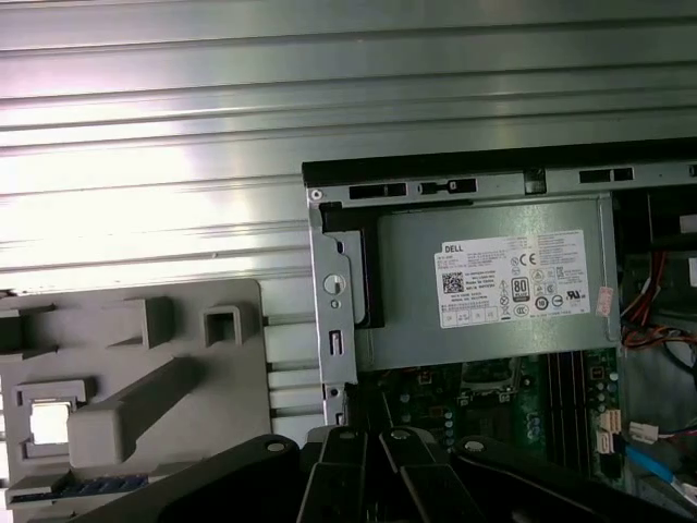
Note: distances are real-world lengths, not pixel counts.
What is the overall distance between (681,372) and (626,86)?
25.9 centimetres

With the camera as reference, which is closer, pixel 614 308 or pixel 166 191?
pixel 614 308

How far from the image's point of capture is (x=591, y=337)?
0.716 ft

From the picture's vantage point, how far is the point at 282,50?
36.5 centimetres

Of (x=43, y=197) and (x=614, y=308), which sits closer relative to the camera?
(x=614, y=308)

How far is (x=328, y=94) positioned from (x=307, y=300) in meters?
0.18

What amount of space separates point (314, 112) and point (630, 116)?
0.903ft

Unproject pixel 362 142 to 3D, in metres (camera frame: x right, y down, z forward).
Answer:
(0.013, -0.109, 0.368)

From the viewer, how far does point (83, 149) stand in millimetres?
362

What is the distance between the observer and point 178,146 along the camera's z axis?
1.194 feet

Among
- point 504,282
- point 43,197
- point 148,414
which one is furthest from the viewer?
point 43,197

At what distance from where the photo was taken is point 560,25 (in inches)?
14.54

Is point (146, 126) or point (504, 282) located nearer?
point (504, 282)

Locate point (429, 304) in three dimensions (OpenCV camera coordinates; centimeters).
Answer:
(4.1, 1.7, 21.4)

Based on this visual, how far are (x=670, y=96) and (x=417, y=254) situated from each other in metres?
0.33

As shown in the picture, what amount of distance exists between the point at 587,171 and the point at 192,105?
1.007 feet

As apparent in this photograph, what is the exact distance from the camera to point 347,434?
118mm

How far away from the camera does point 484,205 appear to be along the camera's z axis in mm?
213

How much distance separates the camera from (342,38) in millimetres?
365

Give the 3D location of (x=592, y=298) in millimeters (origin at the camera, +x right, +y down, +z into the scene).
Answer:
(125, 14, 218)

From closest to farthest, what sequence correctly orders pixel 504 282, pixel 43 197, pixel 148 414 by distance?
pixel 504 282, pixel 148 414, pixel 43 197

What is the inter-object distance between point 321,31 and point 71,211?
0.860ft

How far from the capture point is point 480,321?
21.6cm
